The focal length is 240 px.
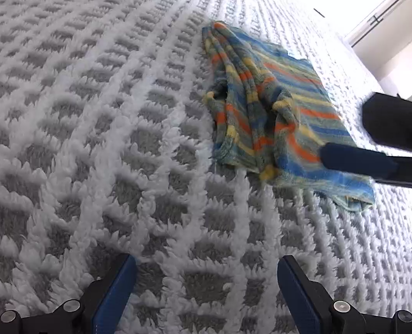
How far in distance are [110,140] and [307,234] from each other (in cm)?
15.6

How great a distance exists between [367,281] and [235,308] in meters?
0.162

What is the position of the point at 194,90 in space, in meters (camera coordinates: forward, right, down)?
(0.198, -0.010, -0.066)

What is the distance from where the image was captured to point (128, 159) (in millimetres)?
130

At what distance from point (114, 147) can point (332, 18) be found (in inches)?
107.24

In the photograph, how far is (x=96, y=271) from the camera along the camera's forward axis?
89 mm

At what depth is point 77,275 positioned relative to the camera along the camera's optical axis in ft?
0.275

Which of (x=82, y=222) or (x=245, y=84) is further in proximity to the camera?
(x=245, y=84)

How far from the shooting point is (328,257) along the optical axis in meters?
0.168

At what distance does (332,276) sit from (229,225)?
10.5 cm

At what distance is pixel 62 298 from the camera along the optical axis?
0.075 metres

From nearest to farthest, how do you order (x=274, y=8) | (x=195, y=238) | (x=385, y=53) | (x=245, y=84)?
1. (x=195, y=238)
2. (x=245, y=84)
3. (x=274, y=8)
4. (x=385, y=53)

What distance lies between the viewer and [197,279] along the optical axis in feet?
0.369

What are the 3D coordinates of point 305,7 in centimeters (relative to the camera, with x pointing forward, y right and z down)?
(124.4, 65.8, -110.4)

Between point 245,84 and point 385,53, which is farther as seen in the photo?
point 385,53

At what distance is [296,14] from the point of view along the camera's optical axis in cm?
80.2

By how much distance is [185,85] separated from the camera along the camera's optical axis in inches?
7.78

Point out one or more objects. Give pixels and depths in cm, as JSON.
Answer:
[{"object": "striped cloth", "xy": [270, 123], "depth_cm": 18.4}]
